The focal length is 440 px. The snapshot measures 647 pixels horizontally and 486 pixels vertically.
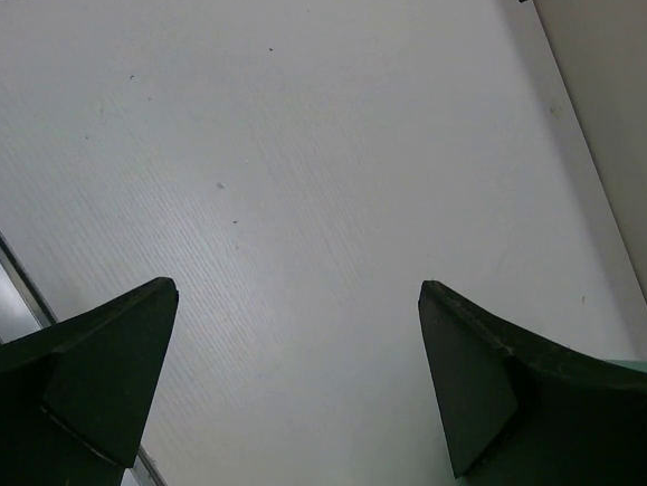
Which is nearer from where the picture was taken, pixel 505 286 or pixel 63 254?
pixel 63 254

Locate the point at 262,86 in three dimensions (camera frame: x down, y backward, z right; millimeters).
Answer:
(-124, -345, -49)

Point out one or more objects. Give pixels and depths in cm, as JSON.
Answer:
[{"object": "white table", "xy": [331, 156], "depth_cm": 37.7}]

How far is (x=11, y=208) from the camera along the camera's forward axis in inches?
9.42

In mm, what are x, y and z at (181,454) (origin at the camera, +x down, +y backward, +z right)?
(135, -277, -91)

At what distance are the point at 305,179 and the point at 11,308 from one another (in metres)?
0.22

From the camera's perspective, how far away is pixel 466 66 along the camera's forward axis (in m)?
0.51

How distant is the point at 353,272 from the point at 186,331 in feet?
0.49

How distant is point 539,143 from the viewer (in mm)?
579

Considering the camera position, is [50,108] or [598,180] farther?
[598,180]

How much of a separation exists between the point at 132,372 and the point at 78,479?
1.16 inches

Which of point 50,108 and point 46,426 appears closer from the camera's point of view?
point 46,426

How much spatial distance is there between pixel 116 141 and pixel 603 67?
24.90 inches

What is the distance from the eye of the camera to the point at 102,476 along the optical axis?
0.327ft

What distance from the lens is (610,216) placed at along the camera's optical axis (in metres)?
0.68

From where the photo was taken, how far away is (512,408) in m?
0.08

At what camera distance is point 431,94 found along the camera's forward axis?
1.525ft

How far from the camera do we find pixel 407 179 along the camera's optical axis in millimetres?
427
